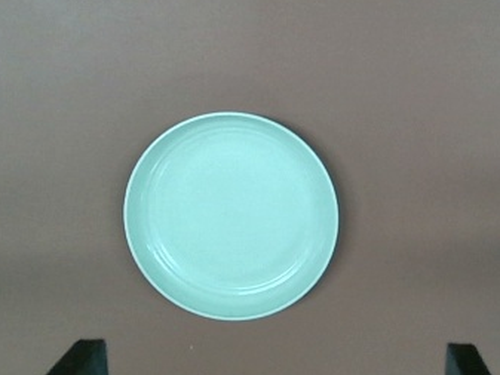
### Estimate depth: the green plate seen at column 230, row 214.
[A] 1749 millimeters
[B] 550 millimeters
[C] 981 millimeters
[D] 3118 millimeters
B

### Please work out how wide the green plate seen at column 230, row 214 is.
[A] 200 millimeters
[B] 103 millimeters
A

